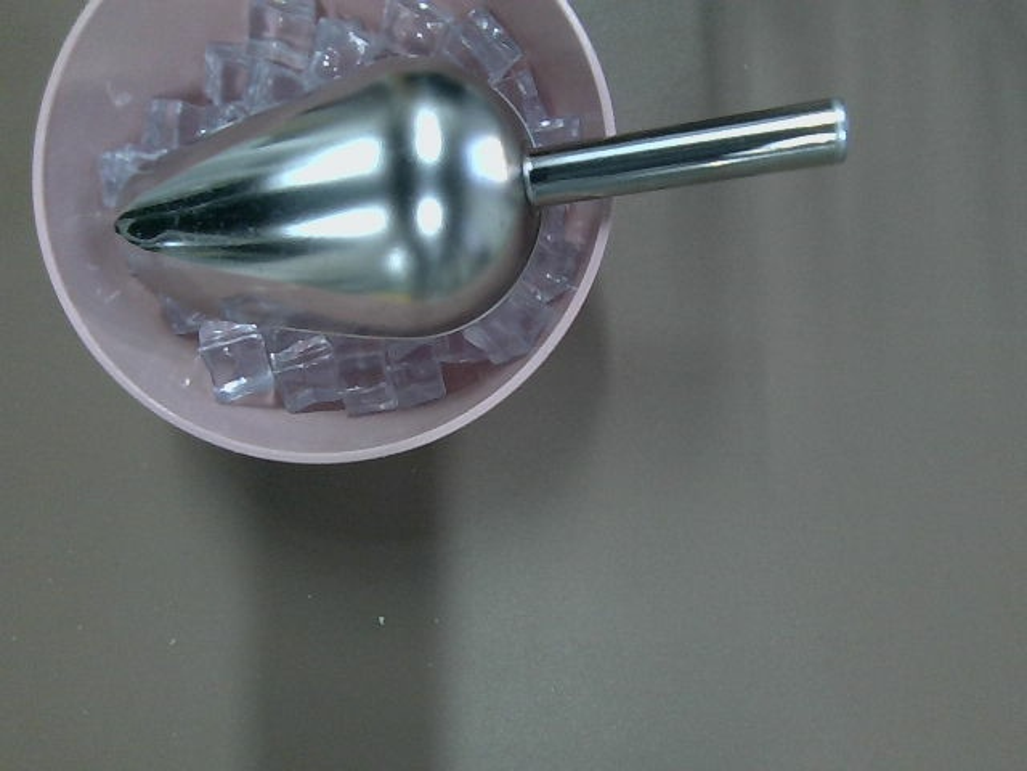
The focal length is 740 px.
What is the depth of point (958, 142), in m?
0.340
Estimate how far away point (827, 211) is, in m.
0.342
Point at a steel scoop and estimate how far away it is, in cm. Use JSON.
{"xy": [369, 208], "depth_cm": 23.8}
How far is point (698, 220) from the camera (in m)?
0.344
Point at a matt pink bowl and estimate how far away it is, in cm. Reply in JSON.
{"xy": [130, 52], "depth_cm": 27.2}
